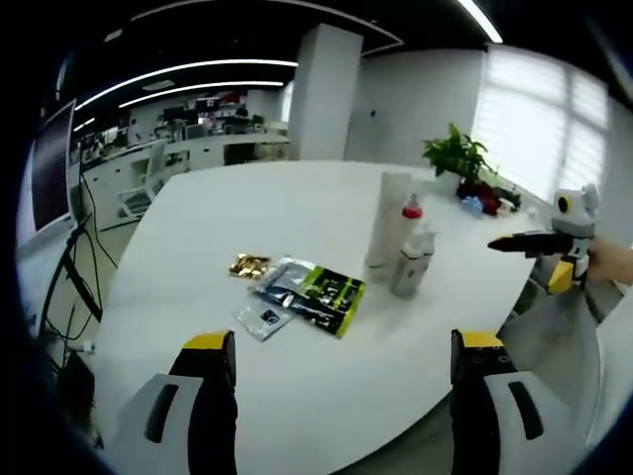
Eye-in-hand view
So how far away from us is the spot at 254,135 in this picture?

98.7 inches

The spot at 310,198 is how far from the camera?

25.6 inches

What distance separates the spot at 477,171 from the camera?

34.2 inches

